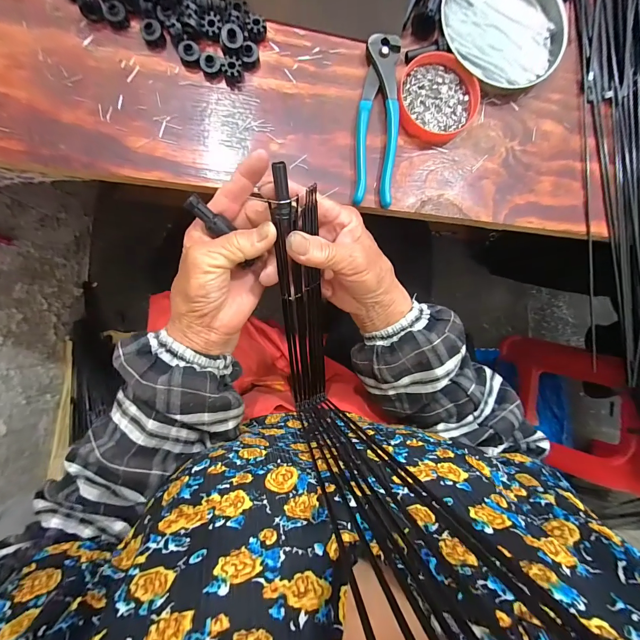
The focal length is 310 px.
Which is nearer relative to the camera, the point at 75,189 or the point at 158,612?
the point at 158,612

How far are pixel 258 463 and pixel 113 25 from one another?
1.313ft

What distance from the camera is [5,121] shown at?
10.83 inches

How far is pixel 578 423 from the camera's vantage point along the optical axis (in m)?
1.18

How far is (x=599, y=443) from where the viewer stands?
1127 mm

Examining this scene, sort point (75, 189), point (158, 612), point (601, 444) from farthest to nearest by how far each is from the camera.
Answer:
1. point (601, 444)
2. point (75, 189)
3. point (158, 612)

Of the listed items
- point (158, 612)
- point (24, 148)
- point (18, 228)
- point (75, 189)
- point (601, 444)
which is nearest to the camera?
point (158, 612)

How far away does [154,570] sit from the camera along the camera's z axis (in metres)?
0.15

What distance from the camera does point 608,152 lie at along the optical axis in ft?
1.12

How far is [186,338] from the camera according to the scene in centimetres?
24.8

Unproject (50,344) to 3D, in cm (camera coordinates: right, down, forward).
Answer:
(-76.2, 7.0, 88.5)

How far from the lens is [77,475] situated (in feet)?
0.75

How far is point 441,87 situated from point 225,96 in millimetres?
216

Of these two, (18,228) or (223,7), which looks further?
(18,228)

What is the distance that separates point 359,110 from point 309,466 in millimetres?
320

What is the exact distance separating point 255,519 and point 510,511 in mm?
149

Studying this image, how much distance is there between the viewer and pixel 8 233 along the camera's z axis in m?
0.71

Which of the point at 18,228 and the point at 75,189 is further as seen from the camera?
the point at 75,189

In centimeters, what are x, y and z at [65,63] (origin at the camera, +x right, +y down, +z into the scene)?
(-23.0, -23.1, 28.2)

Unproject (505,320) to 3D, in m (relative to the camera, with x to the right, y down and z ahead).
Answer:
(0.702, 0.001, 1.184)

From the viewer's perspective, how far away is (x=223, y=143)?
0.966 feet

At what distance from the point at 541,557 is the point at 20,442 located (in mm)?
1118

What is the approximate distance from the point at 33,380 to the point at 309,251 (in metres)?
1.00
